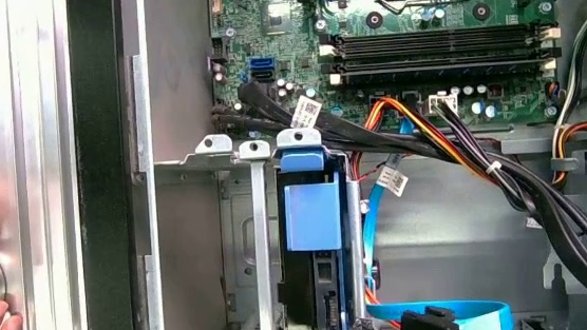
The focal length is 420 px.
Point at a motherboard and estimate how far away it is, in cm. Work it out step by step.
Position in the image: (343, 16)
Opposite edges: (211, 25), (555, 25)
Apparent size = 555 − 211 = 344 px
True size ≈ 24.0 cm
Depth = focal length × true size / apparent size = 420 × 24.0 / 344 = 29.3 cm
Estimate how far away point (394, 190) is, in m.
0.261
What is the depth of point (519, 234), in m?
0.311
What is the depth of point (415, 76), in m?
0.276
